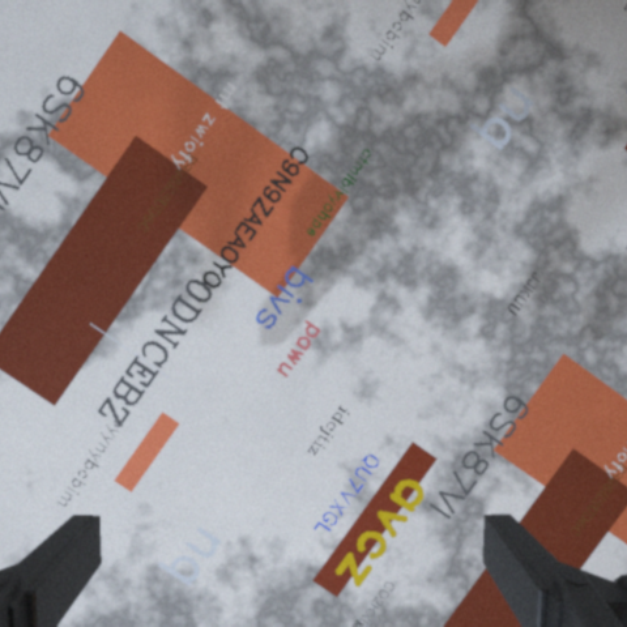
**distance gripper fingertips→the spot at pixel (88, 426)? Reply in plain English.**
The spot at pixel (88, 426) is 9.5 cm away.

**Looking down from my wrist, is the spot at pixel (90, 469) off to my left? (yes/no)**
yes

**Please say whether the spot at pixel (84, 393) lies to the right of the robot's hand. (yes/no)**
no

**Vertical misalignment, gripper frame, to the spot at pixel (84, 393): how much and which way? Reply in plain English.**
2.9 cm up.

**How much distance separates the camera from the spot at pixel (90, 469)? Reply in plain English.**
Close to 17.8 cm.

